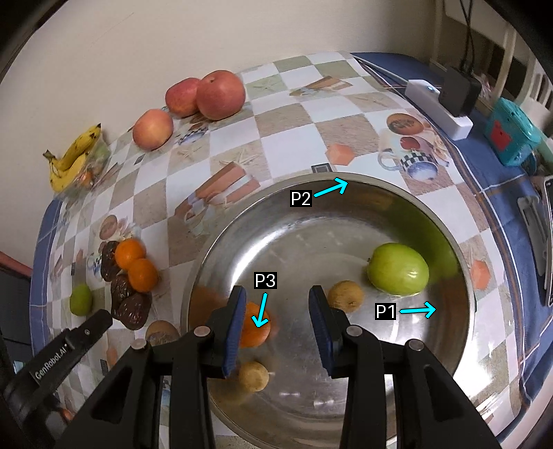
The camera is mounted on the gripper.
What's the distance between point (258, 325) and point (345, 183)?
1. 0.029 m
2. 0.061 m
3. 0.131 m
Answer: 3
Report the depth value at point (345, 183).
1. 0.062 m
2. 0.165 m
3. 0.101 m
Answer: 2
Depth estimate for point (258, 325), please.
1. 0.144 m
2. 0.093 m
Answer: 1
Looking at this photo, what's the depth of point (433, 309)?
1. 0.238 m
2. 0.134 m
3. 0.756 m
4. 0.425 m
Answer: 2
